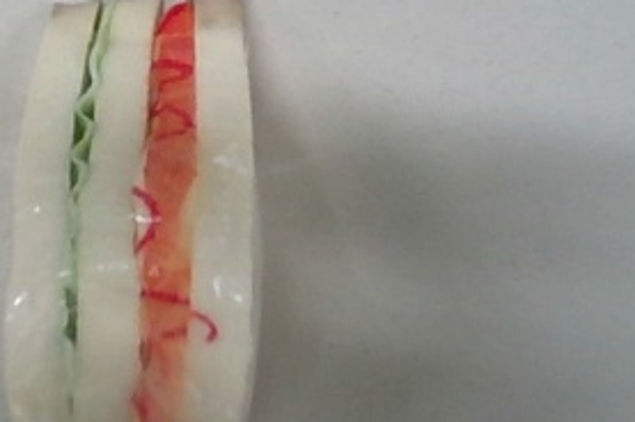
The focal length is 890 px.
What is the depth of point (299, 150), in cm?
22.6
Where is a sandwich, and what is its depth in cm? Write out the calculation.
Pixel: (131, 345)
Endpoints: (5, 383), (253, 383)
Apparent span = 253 - 5 = 248 px
Physical span ≈ 4.5 cm
Depth = focal length · physical span / apparent span = 890 · 4.5 / 248 = 16.1 cm
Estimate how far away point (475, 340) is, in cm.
23.8
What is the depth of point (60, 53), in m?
0.195
